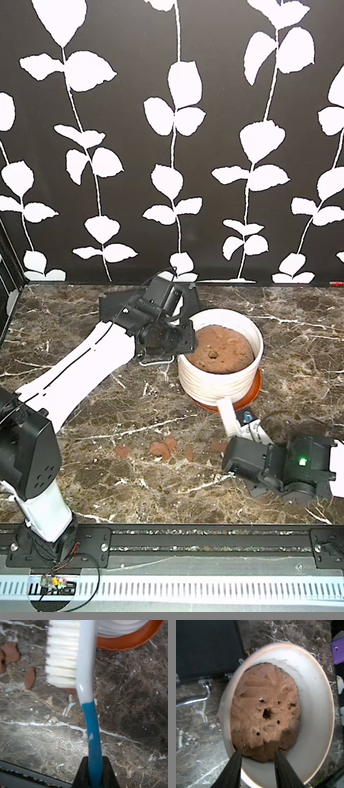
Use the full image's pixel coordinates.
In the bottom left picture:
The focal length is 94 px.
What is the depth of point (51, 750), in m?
0.178
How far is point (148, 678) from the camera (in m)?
0.201
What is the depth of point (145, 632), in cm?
18.7
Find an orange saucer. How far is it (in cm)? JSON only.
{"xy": [128, 643], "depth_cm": 18.7}
